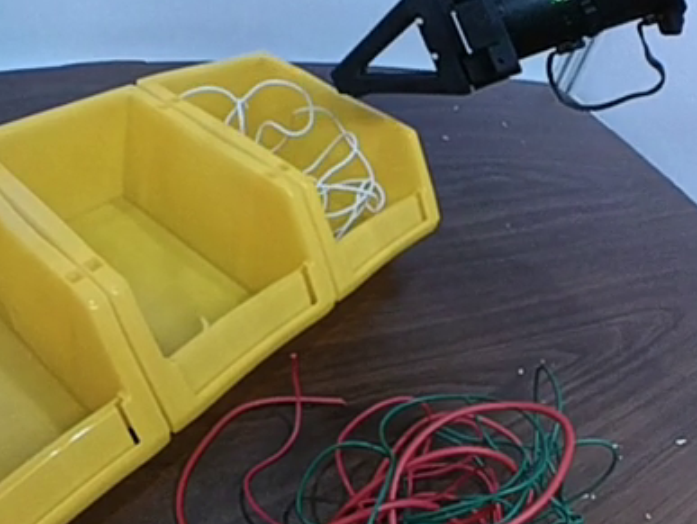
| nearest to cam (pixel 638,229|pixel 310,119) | pixel 310,119 |
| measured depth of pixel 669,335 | 44cm |
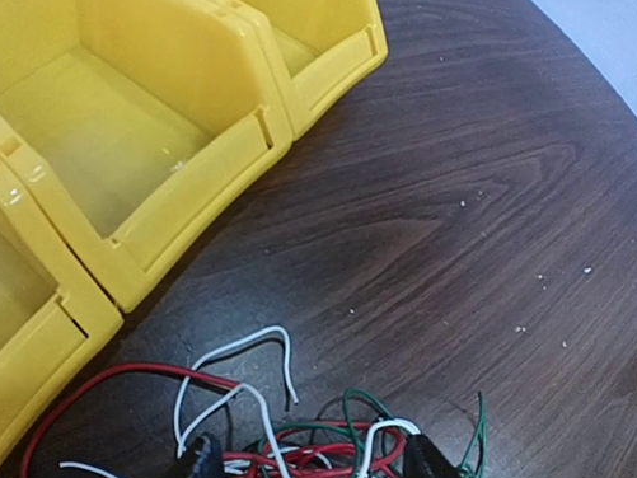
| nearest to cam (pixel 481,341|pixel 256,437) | pixel 256,437 |
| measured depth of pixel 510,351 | 23cm |
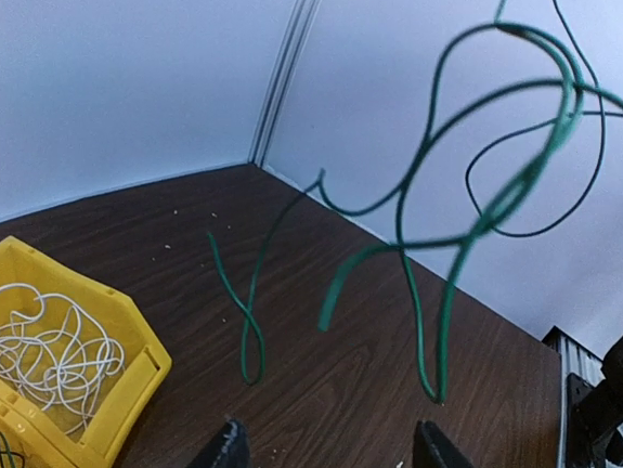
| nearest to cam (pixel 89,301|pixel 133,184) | pixel 89,301 |
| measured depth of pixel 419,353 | 40cm |
